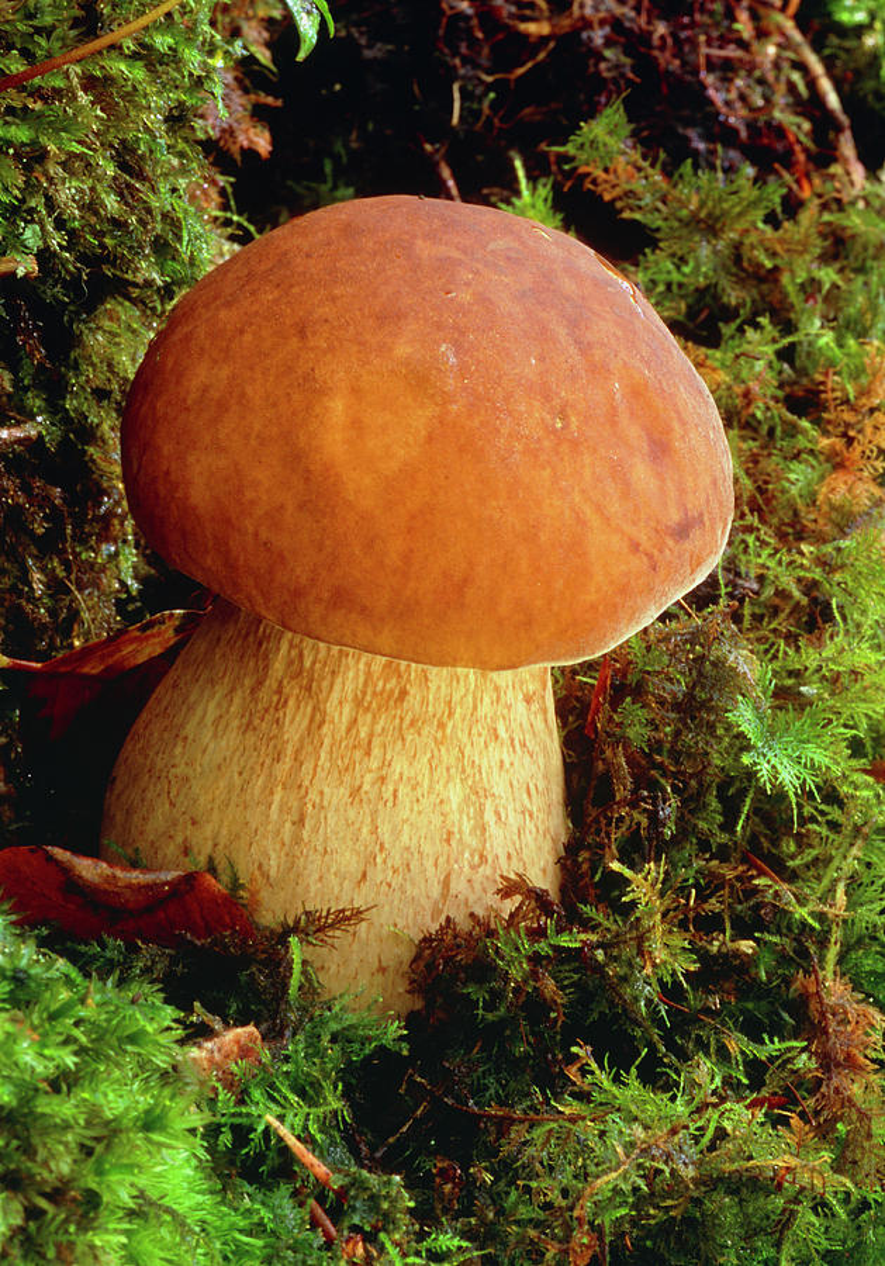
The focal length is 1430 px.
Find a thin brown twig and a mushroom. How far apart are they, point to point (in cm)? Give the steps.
Thin brown twig: pixel (304, 1155), depth ≈ 22.2 cm
Mushroom: pixel (401, 556), depth ≈ 22.5 cm
Difference in the image plane ≈ 9.5 cm
Depth difference = 22.5 - 22.2 = 0.3 cm
Distance = √(difference in the image plane² + depth difference²) = √(9.5² + 0.3²) = 9.5 cm
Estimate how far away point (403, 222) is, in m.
0.252
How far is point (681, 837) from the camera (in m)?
0.294
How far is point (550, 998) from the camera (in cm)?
26.0
